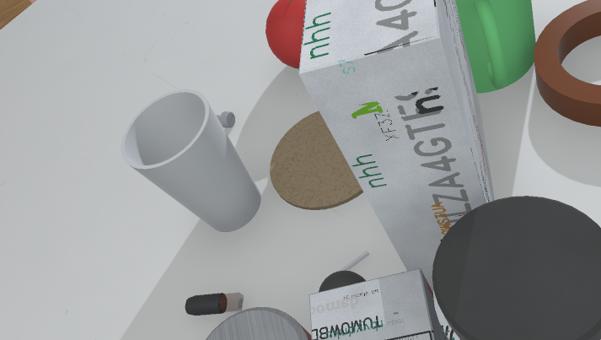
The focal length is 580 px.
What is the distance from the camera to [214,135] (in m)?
0.407

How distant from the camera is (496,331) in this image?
233mm

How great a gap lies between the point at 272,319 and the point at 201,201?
0.110m

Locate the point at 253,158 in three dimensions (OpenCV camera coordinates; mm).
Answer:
(-42, -10, 514)

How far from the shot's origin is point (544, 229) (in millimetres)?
250

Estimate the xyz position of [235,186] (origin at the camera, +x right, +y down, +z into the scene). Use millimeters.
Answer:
(-50, 12, 441)

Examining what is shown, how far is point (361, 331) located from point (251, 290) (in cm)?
15.2

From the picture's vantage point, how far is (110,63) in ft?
2.324

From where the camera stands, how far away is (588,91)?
1.278 ft

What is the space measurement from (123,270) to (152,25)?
0.351 m

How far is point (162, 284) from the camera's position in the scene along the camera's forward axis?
0.469m

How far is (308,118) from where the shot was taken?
510 millimetres

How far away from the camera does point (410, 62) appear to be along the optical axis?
216 mm

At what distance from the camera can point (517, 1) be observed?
40.0 centimetres

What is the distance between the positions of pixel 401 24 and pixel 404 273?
5.60 inches

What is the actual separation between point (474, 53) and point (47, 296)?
415mm

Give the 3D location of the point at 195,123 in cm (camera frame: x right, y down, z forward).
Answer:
(-8.2, -3.6, 45.3)
